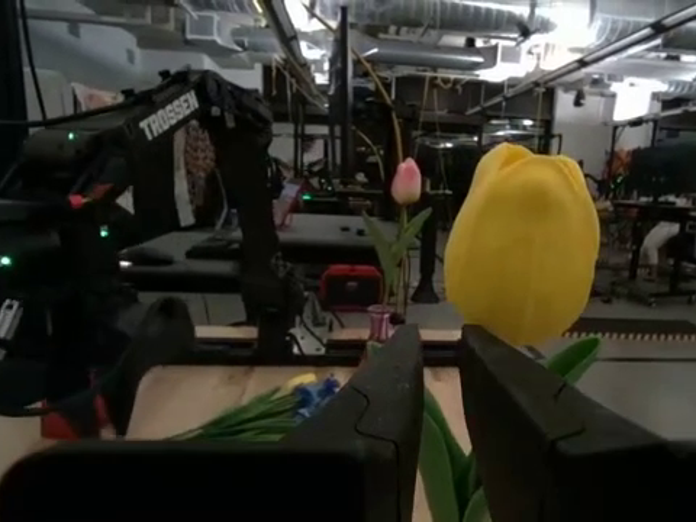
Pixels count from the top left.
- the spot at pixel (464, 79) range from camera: 5.31 m
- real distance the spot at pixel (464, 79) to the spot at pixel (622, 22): 1.74 m
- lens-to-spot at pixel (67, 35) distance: 4.97 m
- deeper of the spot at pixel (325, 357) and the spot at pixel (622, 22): the spot at pixel (622, 22)
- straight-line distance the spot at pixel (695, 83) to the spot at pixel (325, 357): 5.84 m
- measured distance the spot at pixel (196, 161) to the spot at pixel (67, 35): 1.64 m
